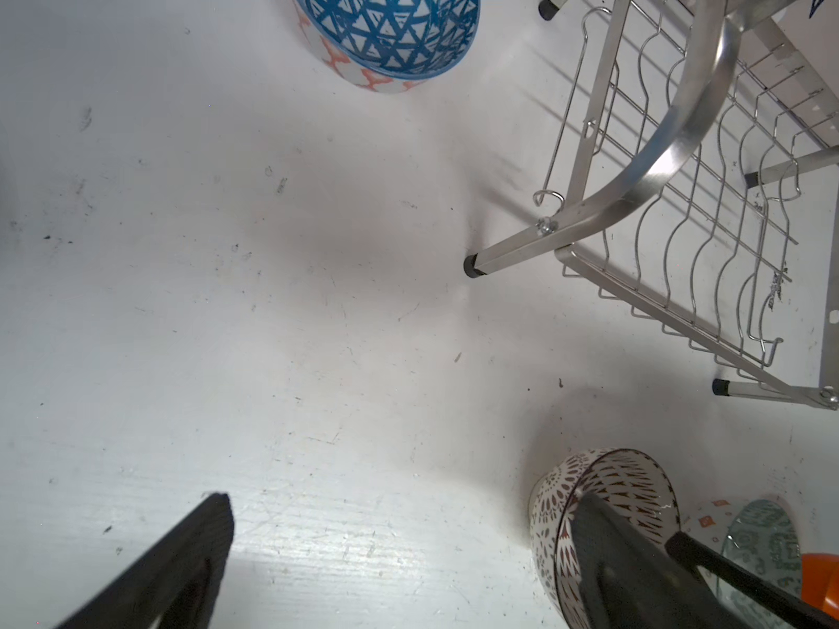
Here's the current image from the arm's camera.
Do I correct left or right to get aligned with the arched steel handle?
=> For alignment with the arched steel handle, the direction of travel is right.
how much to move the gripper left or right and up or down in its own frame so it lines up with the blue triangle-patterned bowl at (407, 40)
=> The sideways and vertical offset from the gripper's axis to the blue triangle-patterned bowl at (407, 40) is 0.8 cm to the right and 13.1 cm up.
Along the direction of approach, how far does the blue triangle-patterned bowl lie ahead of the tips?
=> Projected onto the approach axis, the distance from the fingertips to the blue triangle-patterned bowl comes to 22.6 cm.
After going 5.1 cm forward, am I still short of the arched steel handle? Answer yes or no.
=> Yes.
